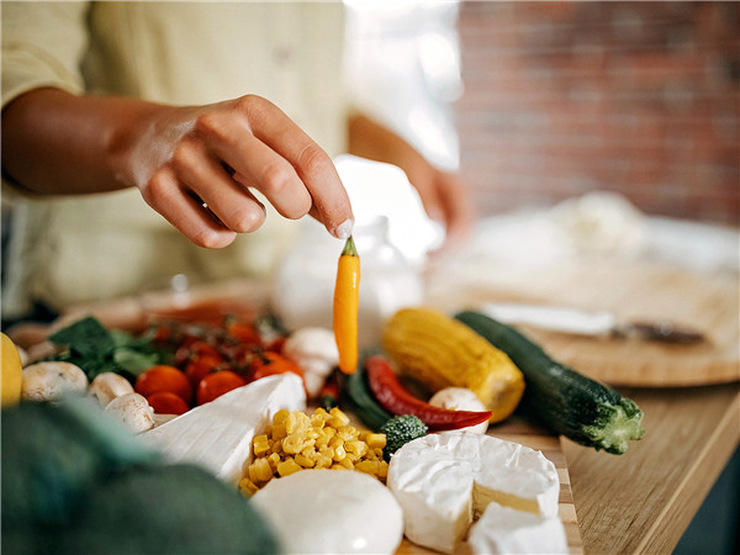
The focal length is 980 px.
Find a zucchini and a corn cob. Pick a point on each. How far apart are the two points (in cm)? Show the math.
Zucchini: pixel (564, 392), depth: about 67.0 cm
Corn cob: pixel (453, 359), depth: about 72.8 cm
Offset across the image: about 7.3 cm
Depth offset = 72.8 - 67.0 = 5.8 cm
Straight-line distance = sqrt(offset across the image^2 + depth offset^2) = sqrt(7.3^2 + 5.8^2) = 9.3 cm
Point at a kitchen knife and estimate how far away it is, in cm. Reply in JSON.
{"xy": [587, 323], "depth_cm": 87.6}
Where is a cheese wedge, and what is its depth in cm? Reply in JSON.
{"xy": [227, 426], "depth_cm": 60.9}
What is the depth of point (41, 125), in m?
0.737
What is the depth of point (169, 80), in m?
0.965
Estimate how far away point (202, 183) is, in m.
0.596
